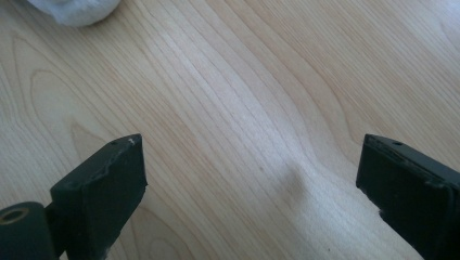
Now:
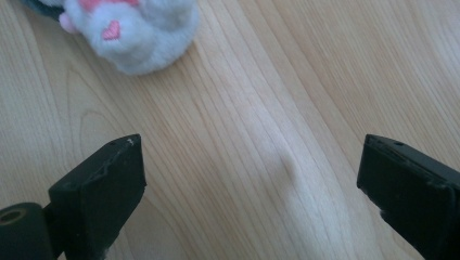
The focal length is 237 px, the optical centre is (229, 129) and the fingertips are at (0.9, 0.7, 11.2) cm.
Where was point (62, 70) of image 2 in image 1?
[7, 40]
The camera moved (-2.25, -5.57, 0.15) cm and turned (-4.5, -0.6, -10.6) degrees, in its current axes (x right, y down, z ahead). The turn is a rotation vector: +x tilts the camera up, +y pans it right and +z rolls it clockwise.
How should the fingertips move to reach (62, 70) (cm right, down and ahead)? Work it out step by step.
Same point in image 1: (7, 40)
Lens distortion: small
With the camera's turn undone = (7, 40) rotated by (4.5, 0.6, 10.6) degrees = (25, -22)
Parallax in y = -22 - 70 = -92 px
Pixels from centre = -22 - 129 = -151 px
Depth = (focal length · move down - pixels from centre · move ahead) / parallax = (237 · (-5.57) - (-151) · 0.15) / (-92) = (-1320.09 - (-22.65)) / (-92) = -1297.44 / (-92) = 14.1 cm
Right of the camera ≈ -10.1 cm
Down from the camera ≈ -3.5 cm
From the fingertips = (right, down, depth) - fingertips = (-10.1, -3.5, 14.1) - (0.9, 0.7, 11.2) = (-11.0, -4.2, 2.9) cm
Would closing now pinch that exact spot? no
